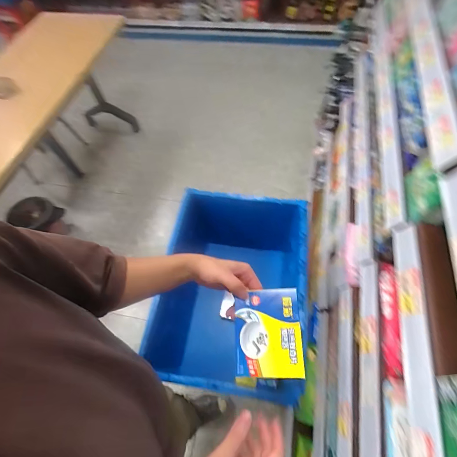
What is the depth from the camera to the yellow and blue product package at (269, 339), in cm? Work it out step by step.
Opposite edges: (269, 289), (269, 379)
True span parallel to the image plane ≈ 14.0 cm
Apparent span = 379 − 289 = 90 px
Focal length ≈ 290 px
Distance = focal length × true span ÷ apparent span = 290 × 14.0 ÷ 90 = 45.1 cm
